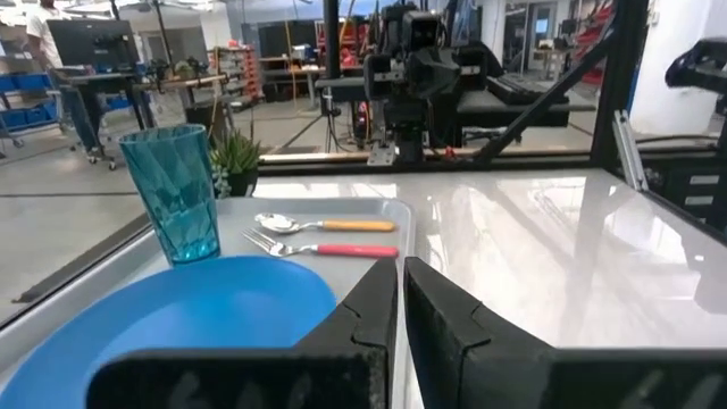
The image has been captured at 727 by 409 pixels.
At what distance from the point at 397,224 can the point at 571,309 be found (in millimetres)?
225

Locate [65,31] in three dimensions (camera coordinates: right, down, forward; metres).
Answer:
(-2.793, -1.641, 3.376)

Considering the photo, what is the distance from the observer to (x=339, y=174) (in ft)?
2.473

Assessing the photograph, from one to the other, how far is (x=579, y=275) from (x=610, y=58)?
43.5 cm

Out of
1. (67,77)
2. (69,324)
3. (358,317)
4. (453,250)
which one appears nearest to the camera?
(358,317)

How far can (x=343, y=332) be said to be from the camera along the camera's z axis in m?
0.063

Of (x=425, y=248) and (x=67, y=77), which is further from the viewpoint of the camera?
(x=67, y=77)

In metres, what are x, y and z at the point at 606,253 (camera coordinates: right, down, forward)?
(0.276, 0.053, 0.421)

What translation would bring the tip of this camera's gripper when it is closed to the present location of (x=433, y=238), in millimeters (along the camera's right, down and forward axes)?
(77, 20, 371)

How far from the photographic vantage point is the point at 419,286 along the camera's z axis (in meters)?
0.084

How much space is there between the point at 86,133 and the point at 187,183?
4497 mm

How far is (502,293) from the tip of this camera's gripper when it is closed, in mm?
298

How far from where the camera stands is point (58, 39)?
336.5cm

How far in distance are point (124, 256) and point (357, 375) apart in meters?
0.488

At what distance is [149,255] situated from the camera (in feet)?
1.507

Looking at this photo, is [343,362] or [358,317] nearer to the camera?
[343,362]

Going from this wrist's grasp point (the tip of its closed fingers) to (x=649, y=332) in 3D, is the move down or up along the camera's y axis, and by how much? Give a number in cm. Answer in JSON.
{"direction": "down", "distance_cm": 8.6}

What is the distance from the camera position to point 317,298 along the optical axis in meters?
0.351

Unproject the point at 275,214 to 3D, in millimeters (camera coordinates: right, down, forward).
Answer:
(-133, 9, 539)

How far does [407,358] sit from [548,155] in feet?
1.927

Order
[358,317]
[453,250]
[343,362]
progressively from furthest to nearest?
[453,250] > [358,317] > [343,362]

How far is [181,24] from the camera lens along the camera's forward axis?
4.418m

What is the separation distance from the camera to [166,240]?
16.36 inches

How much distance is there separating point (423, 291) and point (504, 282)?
0.337 meters

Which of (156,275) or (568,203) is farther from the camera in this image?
(568,203)

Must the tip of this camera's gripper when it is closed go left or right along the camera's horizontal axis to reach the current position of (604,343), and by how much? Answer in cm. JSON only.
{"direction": "right", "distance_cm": 18.7}

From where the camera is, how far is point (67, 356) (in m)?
0.304
